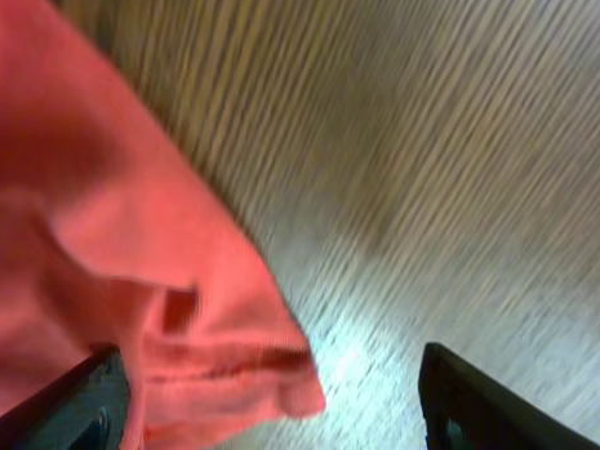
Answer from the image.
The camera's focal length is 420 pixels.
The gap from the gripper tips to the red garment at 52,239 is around 2.3 inches.
